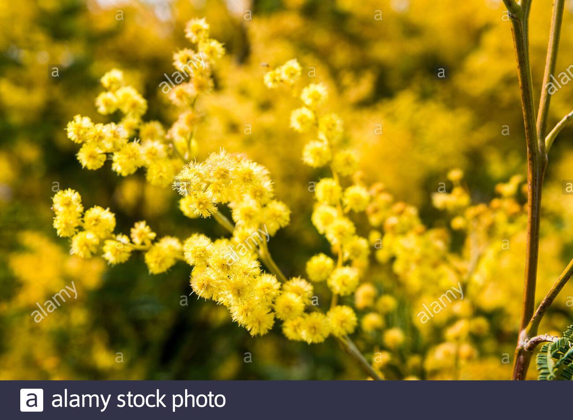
depth to the flowering branch located at (283, 279) - 0.170 metres.
measured distance the pollen-covered flower located at (162, 254) to the flowering branch located at (283, 279) - 0.028 metres.
